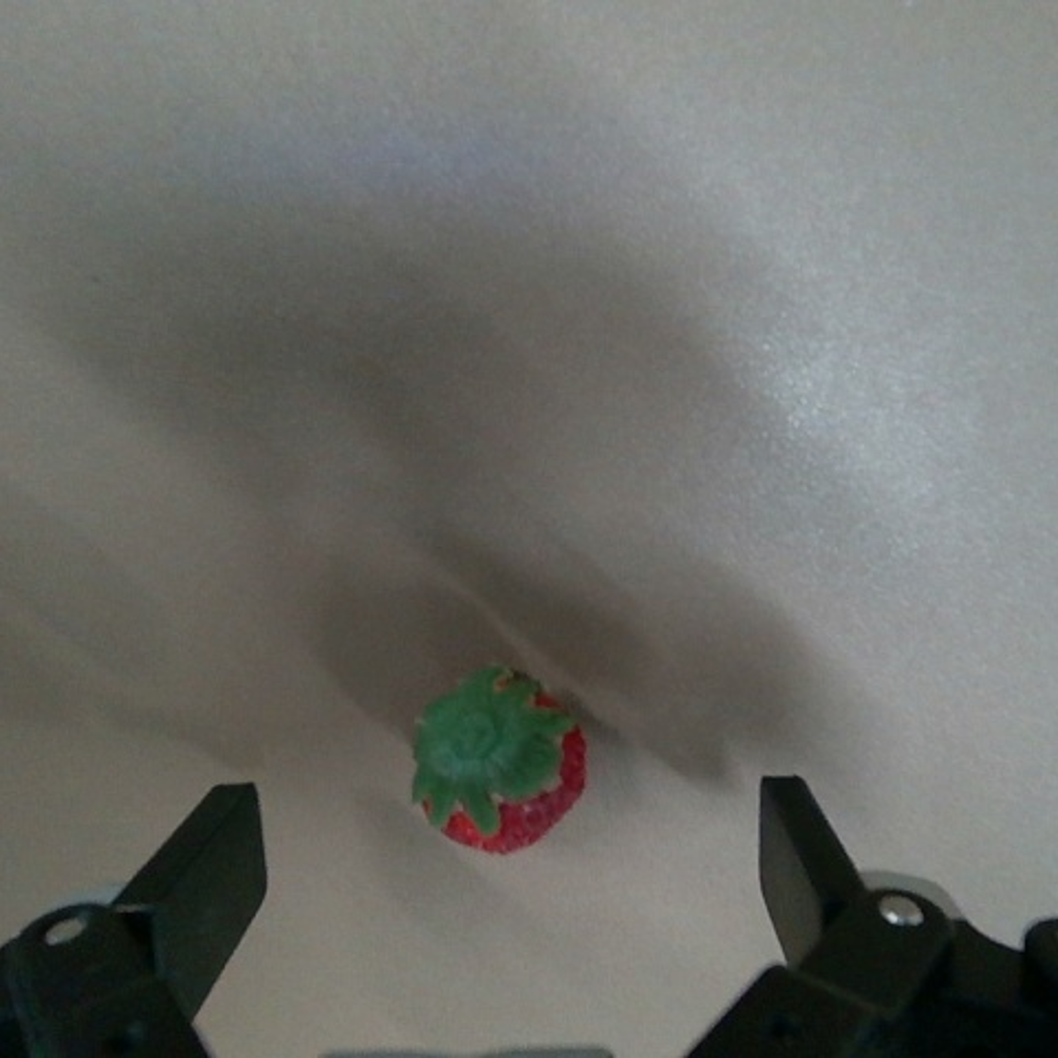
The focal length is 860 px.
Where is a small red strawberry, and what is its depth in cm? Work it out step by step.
Pixel: (499, 750)
Opposite edges: (433, 823), (554, 701)
Span in pixels = √((554 − 433)² + (823 − 701)²) = 172 px
Real span ≈ 3.1 cm
Depth = focal length × real span / span in pixels = 860 × 3.1 / 172 = 15.5 cm
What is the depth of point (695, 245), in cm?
14.6
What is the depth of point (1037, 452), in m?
0.15
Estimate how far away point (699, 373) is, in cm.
15.0
